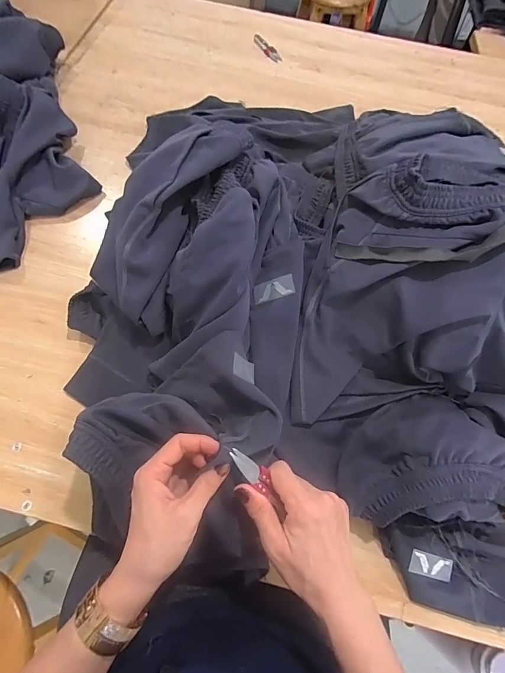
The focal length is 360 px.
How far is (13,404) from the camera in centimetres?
49.6

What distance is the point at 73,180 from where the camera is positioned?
2.076 ft

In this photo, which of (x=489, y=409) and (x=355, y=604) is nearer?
(x=355, y=604)

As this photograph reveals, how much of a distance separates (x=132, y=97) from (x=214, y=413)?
708 millimetres

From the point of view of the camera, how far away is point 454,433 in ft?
1.304

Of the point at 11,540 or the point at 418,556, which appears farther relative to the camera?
the point at 11,540

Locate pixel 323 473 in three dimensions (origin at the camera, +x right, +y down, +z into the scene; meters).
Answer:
(0.088, 0.171, 0.457)

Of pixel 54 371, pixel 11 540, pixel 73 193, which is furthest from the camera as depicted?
pixel 11 540

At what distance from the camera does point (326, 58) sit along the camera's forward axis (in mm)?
852

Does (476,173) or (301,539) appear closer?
(301,539)

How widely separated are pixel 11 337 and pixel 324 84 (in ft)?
2.618

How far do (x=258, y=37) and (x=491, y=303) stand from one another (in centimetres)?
85.3

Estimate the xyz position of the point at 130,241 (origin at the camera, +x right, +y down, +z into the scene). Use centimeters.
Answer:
(-15.3, -11.9, 45.9)

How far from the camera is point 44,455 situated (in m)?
0.472

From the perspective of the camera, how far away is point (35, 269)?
59.1cm

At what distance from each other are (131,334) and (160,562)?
1.006ft

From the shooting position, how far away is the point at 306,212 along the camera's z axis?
1.701 ft

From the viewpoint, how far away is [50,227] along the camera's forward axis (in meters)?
0.621

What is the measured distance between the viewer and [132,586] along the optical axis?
10.75 inches

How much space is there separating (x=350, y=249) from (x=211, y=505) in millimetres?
328

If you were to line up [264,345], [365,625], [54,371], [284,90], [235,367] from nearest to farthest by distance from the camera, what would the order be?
[365,625] < [235,367] < [264,345] < [54,371] < [284,90]

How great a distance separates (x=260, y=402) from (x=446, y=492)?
22.0 cm

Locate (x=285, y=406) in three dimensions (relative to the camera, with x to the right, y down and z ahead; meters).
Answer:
(0.042, 0.091, 0.472)
